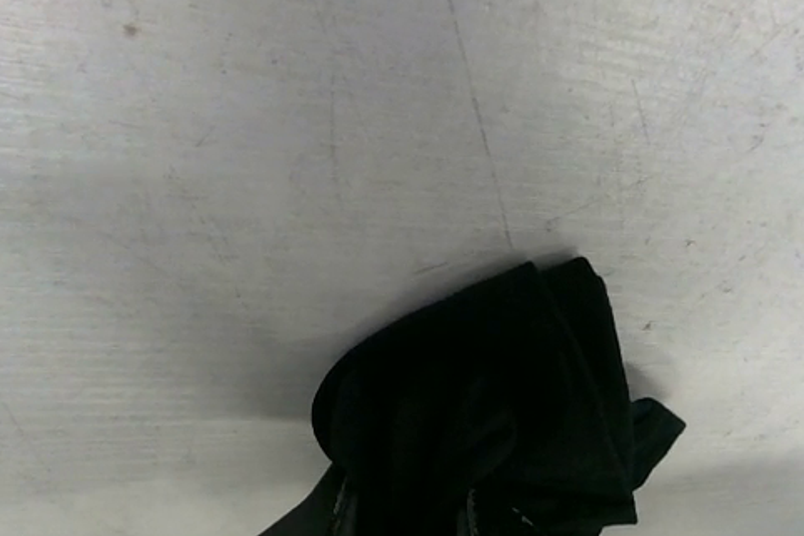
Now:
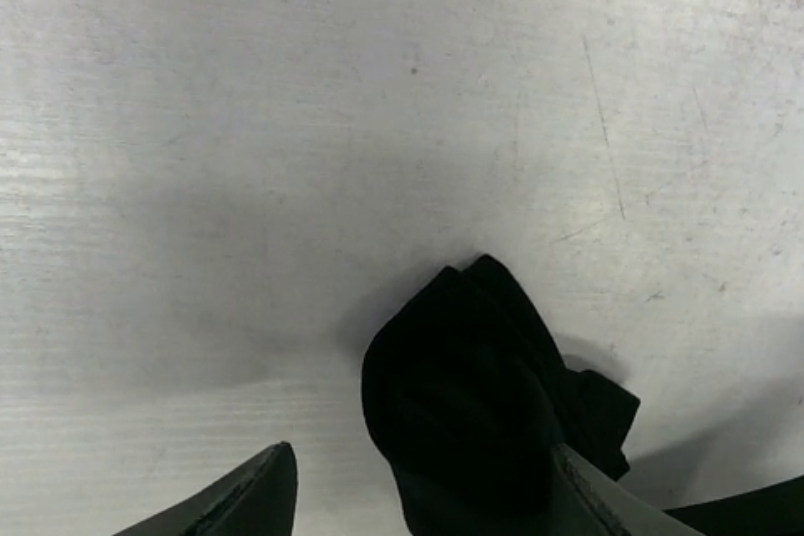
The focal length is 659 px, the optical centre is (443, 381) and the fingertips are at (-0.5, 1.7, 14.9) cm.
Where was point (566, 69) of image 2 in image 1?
[415, 41]
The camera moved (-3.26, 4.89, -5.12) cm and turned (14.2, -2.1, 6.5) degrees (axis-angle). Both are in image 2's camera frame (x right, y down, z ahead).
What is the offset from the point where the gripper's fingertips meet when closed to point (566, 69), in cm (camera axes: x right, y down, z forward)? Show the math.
Match in image 1: (415, 41)
Lens distortion: small
With the camera's turn undone = (415, 41) rotated by (-14.2, 2.1, -6.5) degrees = (414, 231)
Shift in y = 231 − 69 = 162 px
Pixels from centre = 231 − 381 = -150 px
Depth = (focal length × move down − pixels from centre × move ahead) ÷ shift = (659 × 4.89 − (-150) × (-5.12)) ÷ 162 = (3222.51 − 768) ÷ 162 = 2454.51 ÷ 162 = 15.2 cm
Right of the camera = (x − centre x) × depth ÷ focal length = (566 − 443) × 15.2 ÷ 659 = 2.8 cm
Down from the camera = (y − centre y) × depth ÷ focal length = (69 − 381) × 15.2 ÷ 659 = -7.2 cm
Offset = (right, down, depth) − fingertips = (2.8, -7.2, 15.2) − (-0.5, 1.7, 14.9) = (3.3, -8.9, 0.3) cm
Between the fingers? no
